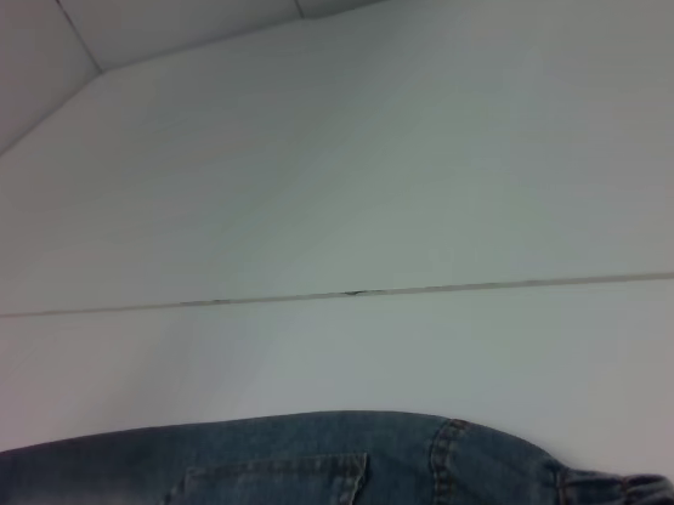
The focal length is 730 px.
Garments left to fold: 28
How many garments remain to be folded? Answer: There are 28 garments left to fold.
how far is it the spot at (616, 495) to the point at (24, 264)
Answer in a sentence. Answer: Taking depth into account, the spot at (616, 495) and the point at (24, 264) are 61.0 cm apart.
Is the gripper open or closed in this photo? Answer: This cannot be determined, as no gripper fingers are visible in the photo.
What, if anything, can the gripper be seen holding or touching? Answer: Nothing that can be seen
What depth does the camera see the spot at (616, 495) at? Answer in a sentence. Answer: In camera coordinates, the spot at (616, 495) has a depth of 28.2 cm.
distance camera the spot at (270, 492)
Answer in a sentence. Answer: Relative to the camera, the spot at (270, 492) sits at a depth of 34.3 cm.
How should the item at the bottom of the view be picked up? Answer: Pinch a fold of the fabric firmly
